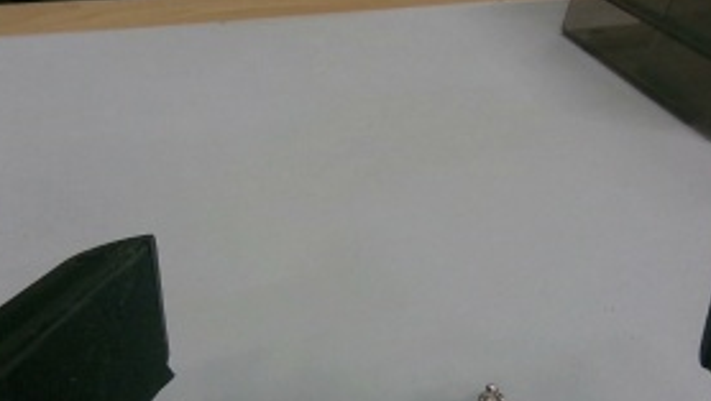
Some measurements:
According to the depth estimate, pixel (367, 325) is 185 millimetres from the camera.
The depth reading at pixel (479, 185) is 248 millimetres.
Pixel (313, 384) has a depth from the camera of 167 millimetres.
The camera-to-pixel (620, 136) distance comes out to 286 millimetres.
